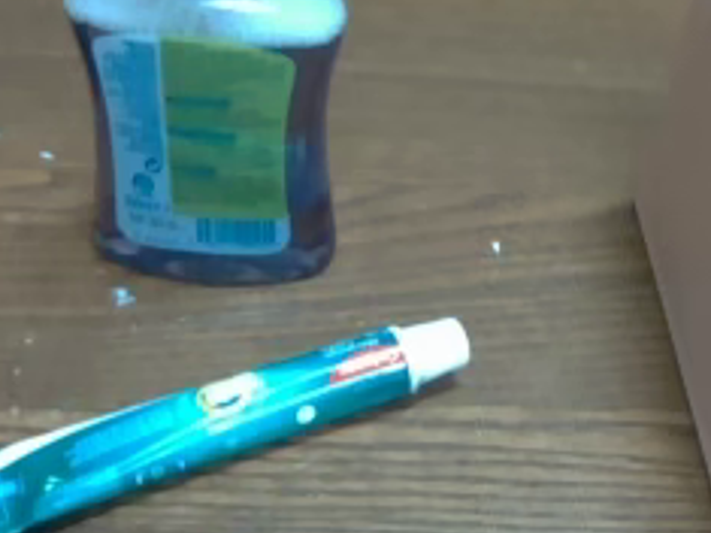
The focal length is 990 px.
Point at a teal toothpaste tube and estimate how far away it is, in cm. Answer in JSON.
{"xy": [46, 480], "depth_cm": 26.4}
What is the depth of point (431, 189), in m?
0.402
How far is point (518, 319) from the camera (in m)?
0.351
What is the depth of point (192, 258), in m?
0.335
